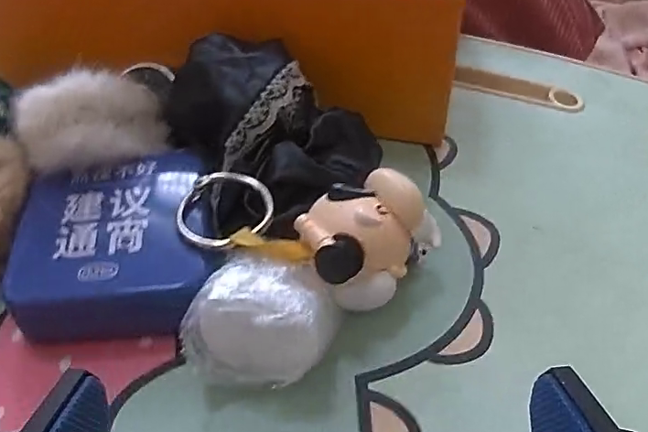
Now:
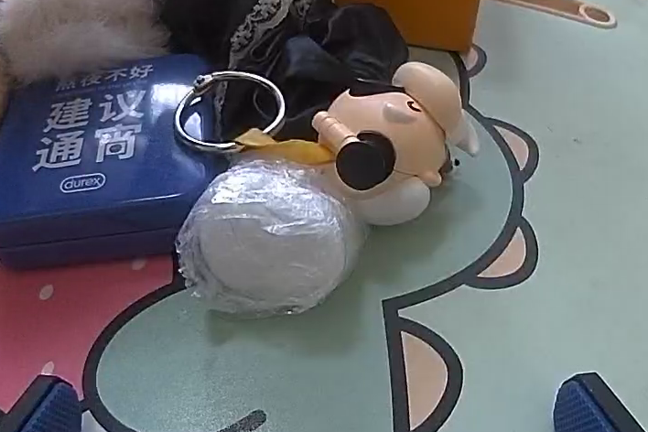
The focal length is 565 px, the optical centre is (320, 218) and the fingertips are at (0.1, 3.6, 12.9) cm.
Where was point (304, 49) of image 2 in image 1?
[289, 154]
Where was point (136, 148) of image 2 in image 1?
[144, 241]
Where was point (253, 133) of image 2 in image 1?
[245, 232]
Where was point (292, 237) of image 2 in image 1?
[275, 327]
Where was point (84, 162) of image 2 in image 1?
[99, 253]
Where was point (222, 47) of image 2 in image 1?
[218, 149]
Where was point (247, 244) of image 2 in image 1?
[239, 331]
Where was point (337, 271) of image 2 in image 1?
[315, 351]
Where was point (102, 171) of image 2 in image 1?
[115, 262]
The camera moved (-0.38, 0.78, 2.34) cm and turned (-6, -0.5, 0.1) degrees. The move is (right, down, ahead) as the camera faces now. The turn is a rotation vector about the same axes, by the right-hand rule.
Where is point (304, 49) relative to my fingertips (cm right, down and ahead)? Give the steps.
In image 1: (289, 154)
Lens distortion: too large to triangulate
Estimated depth ≈ 15.0 cm
Right of the camera = (x - centre x) × depth / focal length = (304 - 320) × 15.0 / 565 = -0.4 cm
Down from the camera = (y - centre y) × depth / focal length = (49 - 218) × 15.0 / 565 = -4.5 cm
Offset = (right, down, depth) - fingertips = (-0.4, -4.5, 15.0) - (0.1, 3.6, 12.9) = (-0.5, -8.1, 2.1) cm
Is that point where the fingertips would close? no
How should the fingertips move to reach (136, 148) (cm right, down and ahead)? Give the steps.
In image 1: (144, 241)
Lens distortion: too large to triangulate
Estimated depth ≈ 13.7 cm
Right of the camera ≈ -4.6 cm
Down from the camera ≈ -1.8 cm
Offset = (right, down, depth) - fingertips = (-4.6, -1.8, 13.7) - (0.1, 3.6, 12.9) = (-4.7, -5.4, 0.8) cm
Is that point where the fingertips would close? no
